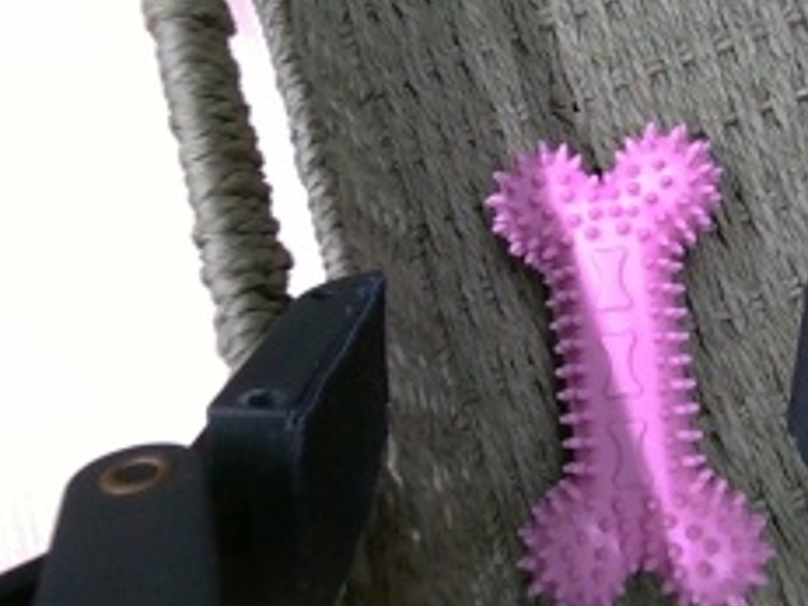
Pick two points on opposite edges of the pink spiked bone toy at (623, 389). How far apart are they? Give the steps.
Physical span ≈ 9.4 cm
Edges: (594, 174), (648, 569)
Span in the image = sqrt((648 - 594)^2 + (569 - 174)^2) = 399 px
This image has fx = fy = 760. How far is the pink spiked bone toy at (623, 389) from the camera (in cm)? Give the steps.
Depth = focal length * physical span / span in the image = 760 * 9.4 / 399 = 17.9 cm
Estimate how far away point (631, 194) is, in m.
0.185
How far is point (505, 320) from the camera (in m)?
0.213
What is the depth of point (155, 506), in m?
0.062
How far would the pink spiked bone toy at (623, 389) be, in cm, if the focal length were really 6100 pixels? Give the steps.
Depth = focal length * physical span / span in the image = 6100 * 9.4 / 399 = 143.7 cm
